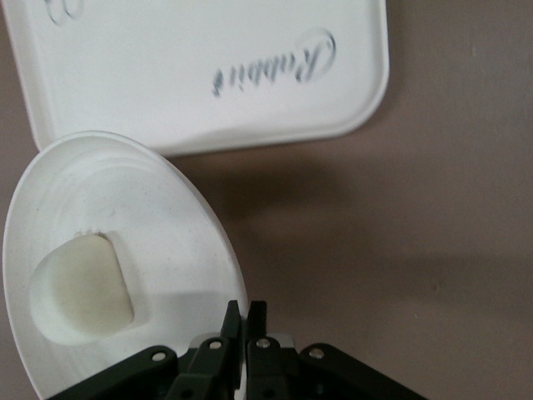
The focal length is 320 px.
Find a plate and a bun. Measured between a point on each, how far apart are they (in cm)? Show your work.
Plate: at (150, 209), depth ≈ 18.0 cm
Bun: at (79, 287), depth ≈ 16.9 cm
Difference across the image ≈ 5.4 cm
Depth difference = 18.0 − 16.9 = 1.1 cm
Total distance = √(difference across the image² + depth difference²) = √(5.4² + 1.1²) = 5.5 cm
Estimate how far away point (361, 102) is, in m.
0.189
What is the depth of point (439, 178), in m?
0.184
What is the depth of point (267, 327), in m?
0.247
